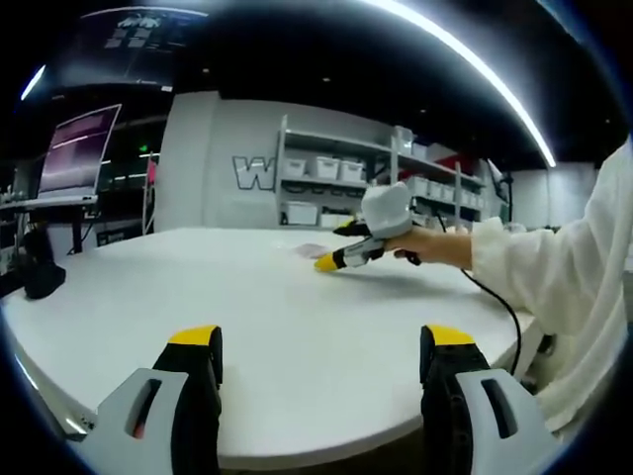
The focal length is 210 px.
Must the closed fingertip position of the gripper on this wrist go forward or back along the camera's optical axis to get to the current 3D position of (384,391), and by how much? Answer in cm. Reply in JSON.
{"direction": "back", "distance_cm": 3.0}

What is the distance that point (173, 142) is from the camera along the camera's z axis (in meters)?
2.054

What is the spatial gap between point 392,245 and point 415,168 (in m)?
3.323

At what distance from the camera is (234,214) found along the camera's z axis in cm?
241.4

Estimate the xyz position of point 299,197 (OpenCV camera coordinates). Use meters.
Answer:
(-0.291, -0.536, 2.875)

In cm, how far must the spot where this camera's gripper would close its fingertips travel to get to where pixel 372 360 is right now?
5.4

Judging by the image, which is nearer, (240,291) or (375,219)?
(240,291)

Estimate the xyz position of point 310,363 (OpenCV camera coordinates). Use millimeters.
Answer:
(-7, 86, 123)

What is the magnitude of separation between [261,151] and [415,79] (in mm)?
2372

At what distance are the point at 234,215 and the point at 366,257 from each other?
2.389m

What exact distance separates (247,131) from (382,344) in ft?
10.090

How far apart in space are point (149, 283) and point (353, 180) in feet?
8.042

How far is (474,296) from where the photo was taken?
237mm

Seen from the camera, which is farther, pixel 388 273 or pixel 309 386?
pixel 388 273

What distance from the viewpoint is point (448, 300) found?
233 millimetres

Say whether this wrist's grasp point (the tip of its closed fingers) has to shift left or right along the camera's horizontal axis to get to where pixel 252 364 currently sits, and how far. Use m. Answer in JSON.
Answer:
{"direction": "left", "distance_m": 0.042}

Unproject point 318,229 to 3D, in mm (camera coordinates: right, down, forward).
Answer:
(-15, -85, 2502)

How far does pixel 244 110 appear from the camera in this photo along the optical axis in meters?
2.522

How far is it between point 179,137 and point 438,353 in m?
3.073

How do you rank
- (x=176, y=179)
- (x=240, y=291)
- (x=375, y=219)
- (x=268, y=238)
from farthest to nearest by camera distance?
(x=176, y=179) > (x=268, y=238) > (x=375, y=219) > (x=240, y=291)

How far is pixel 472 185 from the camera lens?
3421mm

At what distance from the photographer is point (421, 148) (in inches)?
112.63

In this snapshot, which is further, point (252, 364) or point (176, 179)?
point (176, 179)

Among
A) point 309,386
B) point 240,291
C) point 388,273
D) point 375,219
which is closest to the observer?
point 309,386

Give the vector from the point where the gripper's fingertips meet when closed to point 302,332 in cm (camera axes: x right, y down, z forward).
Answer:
(-1.3, 3.0, 4.1)

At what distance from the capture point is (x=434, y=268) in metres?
0.411

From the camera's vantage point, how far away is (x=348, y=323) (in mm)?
185
